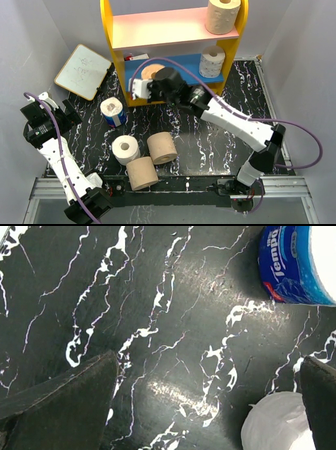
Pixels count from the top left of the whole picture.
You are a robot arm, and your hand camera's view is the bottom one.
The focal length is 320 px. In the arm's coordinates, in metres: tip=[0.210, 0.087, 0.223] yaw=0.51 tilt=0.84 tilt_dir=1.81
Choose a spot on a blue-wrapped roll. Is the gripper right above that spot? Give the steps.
Blue-wrapped roll: at (334, 248)
Where the gripper would land: (155, 325)
Offset right in the image ≈ 0.141 m
Offset up in the image ≈ 0.071 m
Image right, in the arm's axes = (cos(yaw), sin(yaw)) = (cos(0.51), sin(0.51)) = (0.873, 0.488)
Image up, in the arm's axes = (-sin(yaw), cos(yaw)) = (-0.488, 0.873)
Move = offset right · image right + offset up · image up = 0.141 · (0.873, 0.488) + 0.071 · (-0.488, 0.873) = (0.088, 0.131) m
Goal = tip + move = (0.210, 0.087) + (0.088, 0.131) = (0.298, 0.218) m
Distance to move = √(0.088² + 0.131²) = 0.158 m
Lined up (within 0.02 m)? 0.158 ≥ 0.02, so no
